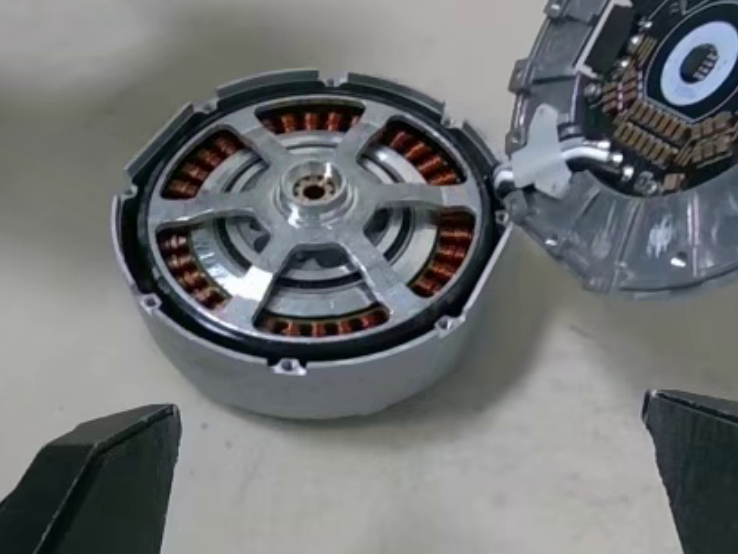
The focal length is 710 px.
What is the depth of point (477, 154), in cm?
17.9
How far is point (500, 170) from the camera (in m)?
0.170
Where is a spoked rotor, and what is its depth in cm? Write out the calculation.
Location: (307, 224)
Edges: (138, 293), (492, 193)
Size in pixels = sqrt((492 - 138)^2 + (293 - 193)^2) = 368 px
Actual size ≈ 8.7 cm
Distance from the camera = focal length * actual size / size in pixels = 710 * 8.7 / 368 = 16.8 cm
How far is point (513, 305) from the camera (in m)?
0.185
